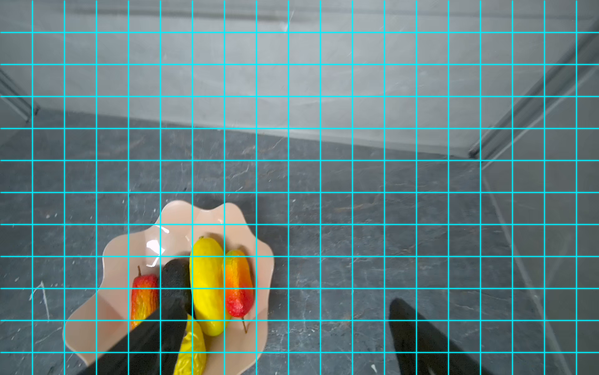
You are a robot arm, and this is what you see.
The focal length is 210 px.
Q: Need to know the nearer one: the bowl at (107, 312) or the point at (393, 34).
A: The bowl at (107, 312).
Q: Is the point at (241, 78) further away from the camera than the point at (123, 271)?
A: Yep.
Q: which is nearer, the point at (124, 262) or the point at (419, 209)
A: The point at (124, 262).
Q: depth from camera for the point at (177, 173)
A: 452 millimetres.
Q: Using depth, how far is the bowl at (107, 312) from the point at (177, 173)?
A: 251 millimetres.
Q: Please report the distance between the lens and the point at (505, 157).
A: 396 millimetres.
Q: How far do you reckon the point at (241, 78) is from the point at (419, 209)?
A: 431 millimetres.
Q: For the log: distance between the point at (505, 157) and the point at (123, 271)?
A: 674 millimetres.
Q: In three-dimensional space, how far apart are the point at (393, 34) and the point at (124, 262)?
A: 527 millimetres.
